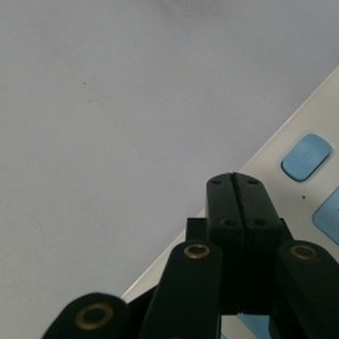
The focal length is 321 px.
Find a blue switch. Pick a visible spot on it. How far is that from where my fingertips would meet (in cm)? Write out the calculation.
Where the fingertips would meet: pixel (223, 199), depth ≈ 11.2 cm
Blue switch: pixel (307, 155), depth ≈ 11.9 cm
Ahead = object depth - fingertip depth = 11.9 - 11.2 = 0.7 cm
Right of the fingertips ≈ 3.2 cm
Down from the fingertips ≈ -1.6 cm
Distance = √(ahead² + right² + down²) = √(0.7² + 3.2² + (-1.6)²) = 3.6 cm
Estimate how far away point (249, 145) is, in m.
0.15
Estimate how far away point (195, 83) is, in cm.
16.6
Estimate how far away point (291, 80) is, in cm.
15.3
